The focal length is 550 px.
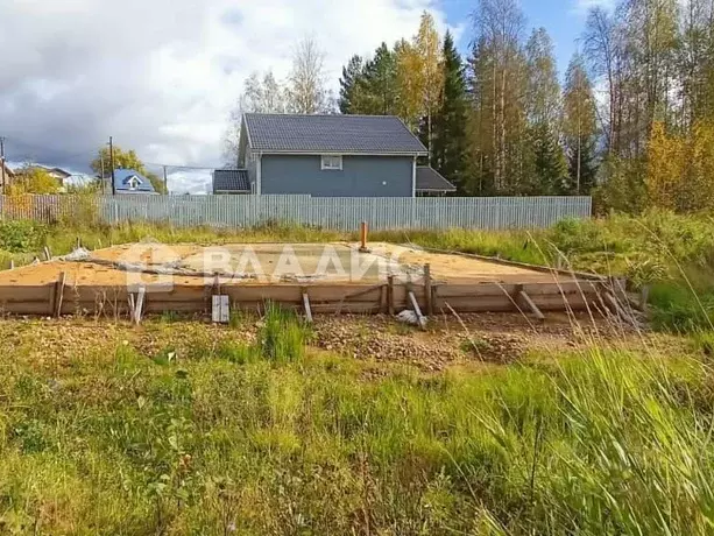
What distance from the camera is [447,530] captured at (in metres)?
2.07

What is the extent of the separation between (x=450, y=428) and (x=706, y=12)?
3051 cm

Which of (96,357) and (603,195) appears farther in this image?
(603,195)

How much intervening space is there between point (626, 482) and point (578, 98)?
33678mm

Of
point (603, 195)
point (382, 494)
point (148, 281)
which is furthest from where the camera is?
point (603, 195)

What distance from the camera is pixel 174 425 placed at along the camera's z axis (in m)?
2.73

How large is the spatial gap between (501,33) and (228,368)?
102ft

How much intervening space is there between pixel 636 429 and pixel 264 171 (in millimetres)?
21100

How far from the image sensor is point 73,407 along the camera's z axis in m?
3.12

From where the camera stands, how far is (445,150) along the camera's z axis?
3467 centimetres

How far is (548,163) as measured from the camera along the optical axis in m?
30.8

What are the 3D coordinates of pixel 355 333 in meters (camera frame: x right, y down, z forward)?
(-0.03, 0.61, 5.17)

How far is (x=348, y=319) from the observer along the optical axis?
576 centimetres

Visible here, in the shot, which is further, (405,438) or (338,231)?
(338,231)

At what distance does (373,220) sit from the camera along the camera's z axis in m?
18.4

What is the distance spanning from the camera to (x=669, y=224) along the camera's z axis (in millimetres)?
12564

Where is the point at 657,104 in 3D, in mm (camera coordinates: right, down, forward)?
(14093, -7840, 29076)

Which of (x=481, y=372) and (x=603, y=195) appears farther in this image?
(x=603, y=195)

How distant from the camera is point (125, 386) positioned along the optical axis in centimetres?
344

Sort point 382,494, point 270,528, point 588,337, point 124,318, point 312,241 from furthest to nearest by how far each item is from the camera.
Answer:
point 312,241
point 124,318
point 588,337
point 382,494
point 270,528

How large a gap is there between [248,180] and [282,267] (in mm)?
16597

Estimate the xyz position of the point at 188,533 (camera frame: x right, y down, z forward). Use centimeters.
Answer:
(-62, 97, 195)

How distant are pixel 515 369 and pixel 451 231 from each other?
11.2 metres
